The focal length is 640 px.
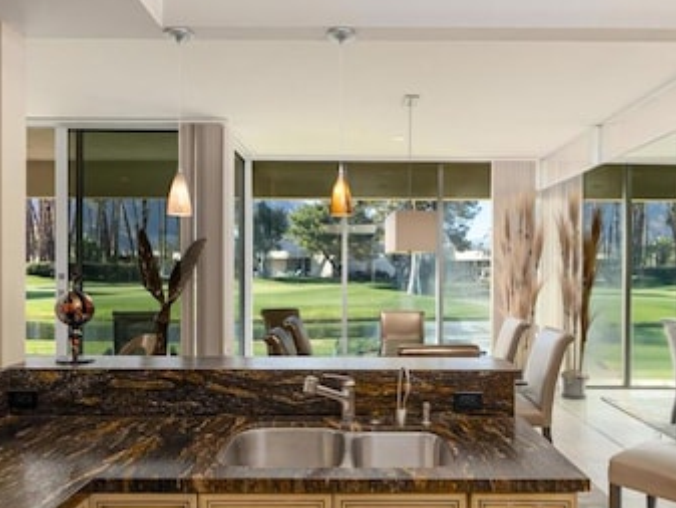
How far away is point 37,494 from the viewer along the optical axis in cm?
157

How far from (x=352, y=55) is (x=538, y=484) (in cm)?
309

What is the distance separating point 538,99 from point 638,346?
253cm

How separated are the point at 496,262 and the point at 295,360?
5.49 meters

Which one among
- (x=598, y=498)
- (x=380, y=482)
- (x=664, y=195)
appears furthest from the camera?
(x=664, y=195)

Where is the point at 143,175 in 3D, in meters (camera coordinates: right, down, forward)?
(-1.83, -0.72, 6.11)

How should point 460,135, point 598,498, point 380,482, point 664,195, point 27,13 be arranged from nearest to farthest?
point 380,482 → point 27,13 → point 598,498 → point 664,195 → point 460,135

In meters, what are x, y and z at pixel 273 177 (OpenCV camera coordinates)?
(-0.76, -0.88, 7.68)

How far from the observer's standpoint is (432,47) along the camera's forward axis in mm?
3920

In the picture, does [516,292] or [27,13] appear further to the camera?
[516,292]

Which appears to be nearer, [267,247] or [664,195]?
[664,195]

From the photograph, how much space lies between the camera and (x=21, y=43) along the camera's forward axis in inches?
106

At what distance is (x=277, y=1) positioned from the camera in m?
2.51

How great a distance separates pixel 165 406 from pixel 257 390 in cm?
35

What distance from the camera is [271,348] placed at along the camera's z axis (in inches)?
159

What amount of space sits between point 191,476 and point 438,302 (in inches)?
249

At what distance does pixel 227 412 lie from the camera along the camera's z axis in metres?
2.41

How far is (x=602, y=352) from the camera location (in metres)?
6.57

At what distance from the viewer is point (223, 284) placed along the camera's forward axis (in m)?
5.91

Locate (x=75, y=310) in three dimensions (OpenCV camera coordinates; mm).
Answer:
(-1050, 229, 2560)

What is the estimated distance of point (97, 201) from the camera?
6.01m

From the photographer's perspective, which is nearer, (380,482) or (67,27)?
(380,482)

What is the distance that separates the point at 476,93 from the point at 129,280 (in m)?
3.55
